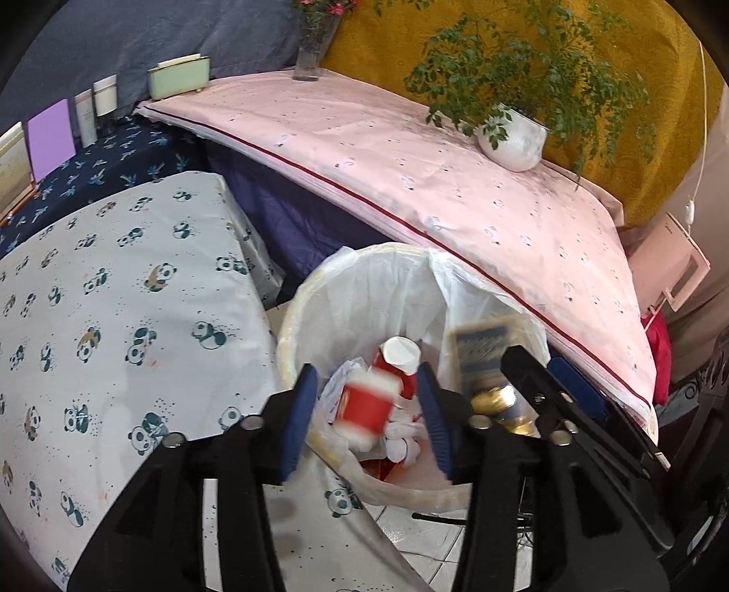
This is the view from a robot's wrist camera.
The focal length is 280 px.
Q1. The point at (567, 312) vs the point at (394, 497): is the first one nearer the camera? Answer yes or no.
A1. no

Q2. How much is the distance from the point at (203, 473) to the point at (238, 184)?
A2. roughly 29.1 in

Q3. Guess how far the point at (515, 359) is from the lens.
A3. roughly 5.1 in

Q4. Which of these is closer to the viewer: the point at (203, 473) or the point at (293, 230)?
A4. the point at (203, 473)

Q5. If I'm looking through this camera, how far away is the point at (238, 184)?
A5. roughly 25.5 in

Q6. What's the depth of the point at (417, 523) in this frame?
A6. roughly 26.7 in

